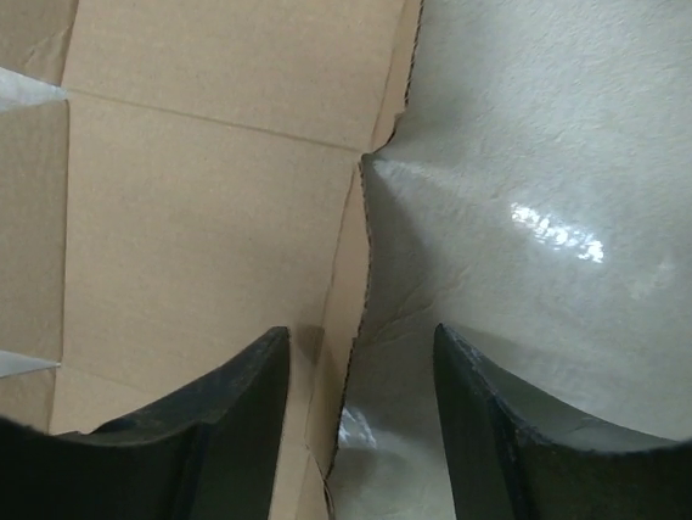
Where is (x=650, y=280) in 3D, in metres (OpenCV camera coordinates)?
(0.090, 0.006, 0.136)

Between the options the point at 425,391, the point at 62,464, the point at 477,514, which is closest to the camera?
the point at 62,464

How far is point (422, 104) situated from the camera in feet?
0.472

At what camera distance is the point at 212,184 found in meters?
0.162

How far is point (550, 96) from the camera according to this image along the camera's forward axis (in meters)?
0.136

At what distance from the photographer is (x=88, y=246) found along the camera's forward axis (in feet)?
0.579

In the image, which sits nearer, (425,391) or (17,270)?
(425,391)

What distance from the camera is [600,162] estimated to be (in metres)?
0.135

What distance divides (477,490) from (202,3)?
15.8 centimetres

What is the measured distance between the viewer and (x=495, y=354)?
14.9 centimetres

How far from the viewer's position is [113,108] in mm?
166

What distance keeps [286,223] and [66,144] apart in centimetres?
8.5

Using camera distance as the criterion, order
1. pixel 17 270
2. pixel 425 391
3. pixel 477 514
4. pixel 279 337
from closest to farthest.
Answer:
pixel 477 514 < pixel 279 337 < pixel 425 391 < pixel 17 270

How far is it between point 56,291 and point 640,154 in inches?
7.99

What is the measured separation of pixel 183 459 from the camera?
0.061 meters

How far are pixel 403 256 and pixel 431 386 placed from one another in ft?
0.145

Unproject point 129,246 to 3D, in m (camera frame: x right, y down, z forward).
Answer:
(-0.077, -0.005, 0.173)

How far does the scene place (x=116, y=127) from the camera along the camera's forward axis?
16.7 centimetres

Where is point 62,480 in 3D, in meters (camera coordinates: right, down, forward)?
(-0.025, 0.020, 0.043)

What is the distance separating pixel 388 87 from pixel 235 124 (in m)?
0.051

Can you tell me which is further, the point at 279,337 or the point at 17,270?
the point at 17,270

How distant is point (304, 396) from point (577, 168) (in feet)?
0.373
